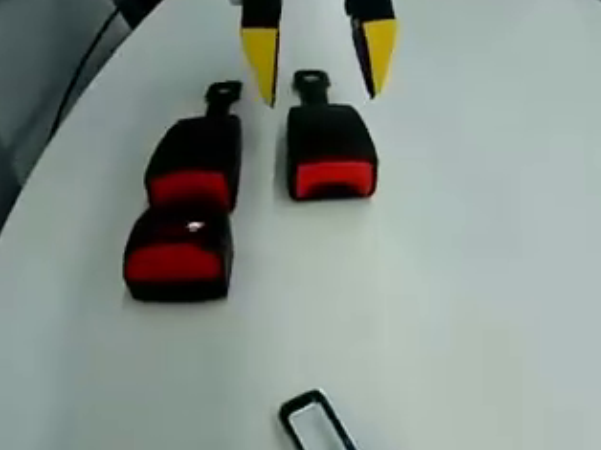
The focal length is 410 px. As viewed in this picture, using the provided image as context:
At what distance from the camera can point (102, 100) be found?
1.144 feet

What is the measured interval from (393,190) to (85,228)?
19.7 centimetres

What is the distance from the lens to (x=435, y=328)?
0.186 meters

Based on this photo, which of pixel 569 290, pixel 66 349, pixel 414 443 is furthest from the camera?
pixel 569 290

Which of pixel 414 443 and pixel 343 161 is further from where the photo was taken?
pixel 343 161

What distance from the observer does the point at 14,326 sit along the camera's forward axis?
18.6cm

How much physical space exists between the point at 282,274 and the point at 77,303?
0.376ft

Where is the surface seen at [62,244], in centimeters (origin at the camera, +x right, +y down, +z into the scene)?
(-15.0, 0.5, 22.7)

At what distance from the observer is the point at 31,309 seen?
0.637 ft

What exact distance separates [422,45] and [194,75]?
238mm

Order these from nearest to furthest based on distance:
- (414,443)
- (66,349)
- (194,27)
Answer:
1. (414,443)
2. (66,349)
3. (194,27)

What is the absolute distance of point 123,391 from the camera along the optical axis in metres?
0.163

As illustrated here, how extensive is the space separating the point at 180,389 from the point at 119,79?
1.106ft

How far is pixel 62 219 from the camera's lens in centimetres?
24.2

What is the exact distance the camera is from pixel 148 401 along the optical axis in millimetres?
161

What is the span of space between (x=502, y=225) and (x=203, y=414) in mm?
206

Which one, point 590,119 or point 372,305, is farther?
point 590,119

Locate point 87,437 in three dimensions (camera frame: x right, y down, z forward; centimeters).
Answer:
(-10.0, 9.0, 14.7)

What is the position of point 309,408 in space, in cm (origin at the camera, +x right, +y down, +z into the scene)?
(0.3, 7.7, 15.9)

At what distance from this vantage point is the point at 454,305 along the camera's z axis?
195mm

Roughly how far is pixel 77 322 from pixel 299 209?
14.1 centimetres

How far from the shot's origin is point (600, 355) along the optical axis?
0.173 meters

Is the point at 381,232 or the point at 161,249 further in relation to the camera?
the point at 381,232
